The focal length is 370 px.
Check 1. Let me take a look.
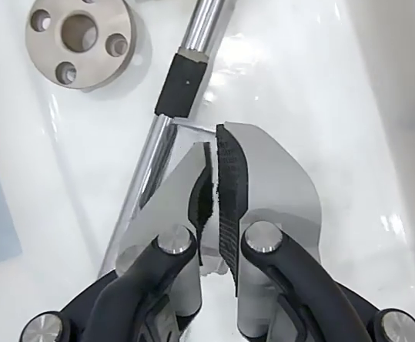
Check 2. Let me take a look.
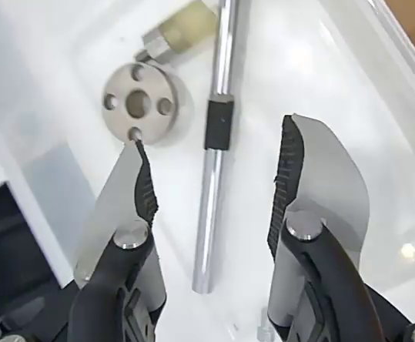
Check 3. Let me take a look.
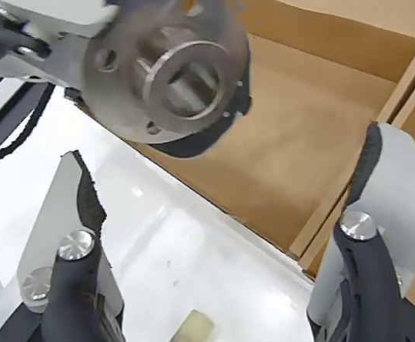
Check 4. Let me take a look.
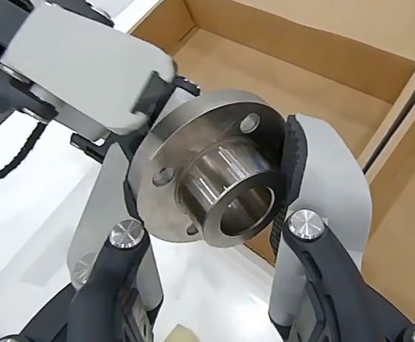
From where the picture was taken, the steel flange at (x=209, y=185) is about 4.4 in away.
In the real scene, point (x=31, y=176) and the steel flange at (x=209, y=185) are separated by 17.4 in, point to point.
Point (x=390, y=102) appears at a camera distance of 14.1 in.
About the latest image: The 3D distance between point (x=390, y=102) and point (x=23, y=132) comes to 18.9 in.
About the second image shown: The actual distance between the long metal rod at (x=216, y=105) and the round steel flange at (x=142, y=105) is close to 2.1 in.
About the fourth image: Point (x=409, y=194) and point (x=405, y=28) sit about 6.4 in from each other.
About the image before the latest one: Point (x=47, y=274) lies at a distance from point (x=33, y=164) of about 19.1 in.
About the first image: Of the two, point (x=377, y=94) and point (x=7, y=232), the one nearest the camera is point (x=377, y=94).
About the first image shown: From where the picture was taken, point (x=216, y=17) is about 7.4 in away.
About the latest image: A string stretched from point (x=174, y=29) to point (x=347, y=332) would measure 18.6 in.
